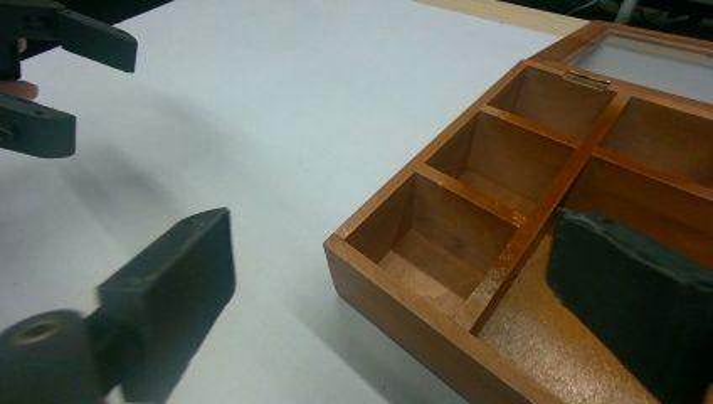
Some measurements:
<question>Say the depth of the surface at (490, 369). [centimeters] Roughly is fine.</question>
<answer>12 centimeters.</answer>
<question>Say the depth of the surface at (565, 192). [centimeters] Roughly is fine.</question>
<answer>17 centimeters.</answer>
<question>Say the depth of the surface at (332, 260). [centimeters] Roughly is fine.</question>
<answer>17 centimeters.</answer>
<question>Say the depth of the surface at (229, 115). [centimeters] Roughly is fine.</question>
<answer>32 centimeters.</answer>
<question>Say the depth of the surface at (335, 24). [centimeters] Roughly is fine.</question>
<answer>42 centimeters.</answer>
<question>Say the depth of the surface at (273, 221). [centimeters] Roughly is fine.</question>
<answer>24 centimeters.</answer>
